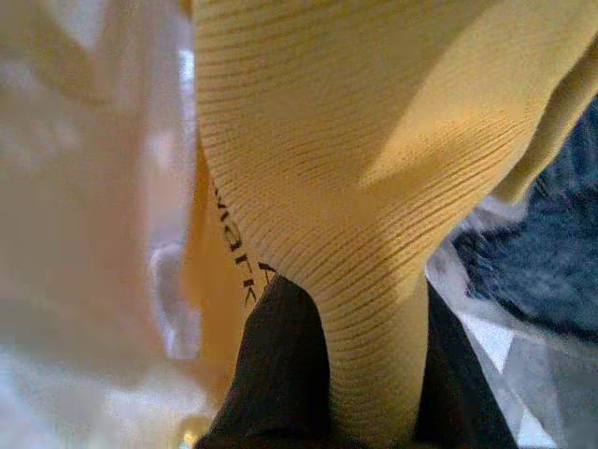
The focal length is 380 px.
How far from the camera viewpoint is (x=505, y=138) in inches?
3.11

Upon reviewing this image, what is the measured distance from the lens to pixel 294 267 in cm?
6.1

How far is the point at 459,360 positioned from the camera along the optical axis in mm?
62

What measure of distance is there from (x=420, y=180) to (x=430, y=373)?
0.107 ft

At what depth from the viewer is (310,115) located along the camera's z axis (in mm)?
64

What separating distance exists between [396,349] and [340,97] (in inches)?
1.61

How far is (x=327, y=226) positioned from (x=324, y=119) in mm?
18

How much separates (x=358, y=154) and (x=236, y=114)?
2.2cm

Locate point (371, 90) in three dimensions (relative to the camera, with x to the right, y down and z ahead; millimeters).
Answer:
(12, -22, 64)

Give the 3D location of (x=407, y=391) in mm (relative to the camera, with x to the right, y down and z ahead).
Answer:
(17, 26, 57)

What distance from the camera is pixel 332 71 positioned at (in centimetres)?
6.1

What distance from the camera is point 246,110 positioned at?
6.3cm

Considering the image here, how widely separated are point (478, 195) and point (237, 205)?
4.7cm

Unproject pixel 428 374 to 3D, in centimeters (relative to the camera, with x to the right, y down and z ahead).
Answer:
(2.1, 2.5, 6.1)

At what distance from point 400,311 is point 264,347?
0.076ft

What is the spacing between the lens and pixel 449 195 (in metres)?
0.067

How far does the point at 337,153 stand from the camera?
6.6 centimetres

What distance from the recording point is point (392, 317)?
0.056 meters
